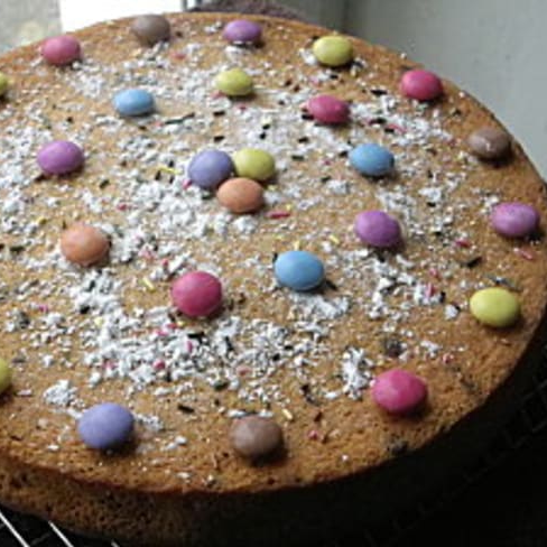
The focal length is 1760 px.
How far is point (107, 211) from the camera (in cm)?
53.7
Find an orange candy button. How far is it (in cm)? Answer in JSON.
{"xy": [84, 244], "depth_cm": 51.8}
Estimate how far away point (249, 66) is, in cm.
59.1
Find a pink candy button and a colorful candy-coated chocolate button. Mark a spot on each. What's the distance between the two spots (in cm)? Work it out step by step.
Pink candy button: at (398, 391), depth: about 48.7 cm
Colorful candy-coated chocolate button: at (105, 426), depth: about 47.7 cm
Offset across the image: about 8.1 cm
Depth offset = 48.7 - 47.7 = 1.0 cm
Total distance = sqrt(offset across the image^2 + depth offset^2) = sqrt(8.1^2 + 1.0^2) = 8.2 cm
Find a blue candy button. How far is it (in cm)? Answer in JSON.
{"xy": [298, 270], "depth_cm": 51.2}
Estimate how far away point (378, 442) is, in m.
0.485
